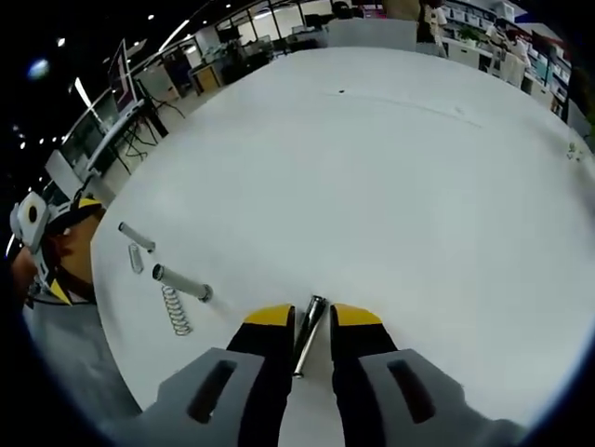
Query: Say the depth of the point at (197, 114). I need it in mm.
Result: It's about 472 millimeters away.
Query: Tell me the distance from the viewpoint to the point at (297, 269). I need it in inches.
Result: Around 6 inches.
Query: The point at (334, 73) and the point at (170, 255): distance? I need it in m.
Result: They're about 0.51 meters apart.
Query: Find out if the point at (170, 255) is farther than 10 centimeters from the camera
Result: Yes.
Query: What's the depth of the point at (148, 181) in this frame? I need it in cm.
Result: The depth is 32 centimeters.
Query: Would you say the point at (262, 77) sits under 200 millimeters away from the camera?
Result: No.
